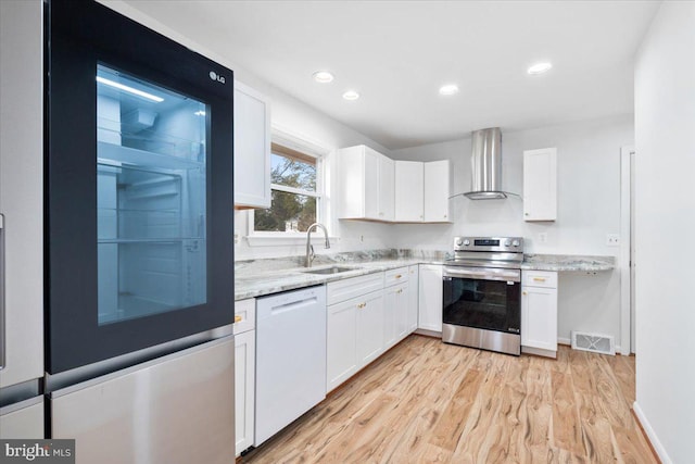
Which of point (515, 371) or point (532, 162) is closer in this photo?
point (515, 371)

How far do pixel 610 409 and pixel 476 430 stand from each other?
1.05 meters

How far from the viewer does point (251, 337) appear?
1679 millimetres

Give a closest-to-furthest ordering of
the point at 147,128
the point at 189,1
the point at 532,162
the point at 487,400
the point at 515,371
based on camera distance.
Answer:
the point at 147,128 < the point at 189,1 < the point at 487,400 < the point at 515,371 < the point at 532,162

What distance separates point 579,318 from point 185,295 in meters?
4.05

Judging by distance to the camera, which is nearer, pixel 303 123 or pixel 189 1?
pixel 189 1

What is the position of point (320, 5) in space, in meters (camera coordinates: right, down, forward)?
(-0.15, -1.24, 1.77)

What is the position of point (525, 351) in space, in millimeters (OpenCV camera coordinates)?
(1828, 1230, 3322)

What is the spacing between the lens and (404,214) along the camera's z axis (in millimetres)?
4219

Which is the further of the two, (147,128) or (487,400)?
(487,400)

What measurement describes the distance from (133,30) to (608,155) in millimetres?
4276

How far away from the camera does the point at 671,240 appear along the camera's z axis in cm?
156

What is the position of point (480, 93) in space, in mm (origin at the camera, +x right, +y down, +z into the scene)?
(1188, -1232, 2883)

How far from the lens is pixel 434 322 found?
3758 mm

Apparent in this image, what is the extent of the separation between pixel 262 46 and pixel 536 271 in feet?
10.3

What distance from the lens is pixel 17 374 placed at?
661mm

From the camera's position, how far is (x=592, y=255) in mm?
3504

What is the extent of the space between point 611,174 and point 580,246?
32.3 inches

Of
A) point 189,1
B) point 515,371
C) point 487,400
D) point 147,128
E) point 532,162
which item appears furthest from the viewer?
point 532,162

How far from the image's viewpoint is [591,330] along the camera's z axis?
3498 millimetres

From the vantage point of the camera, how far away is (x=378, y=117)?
351 cm

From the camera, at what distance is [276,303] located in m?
1.82

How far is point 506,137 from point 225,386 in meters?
4.12
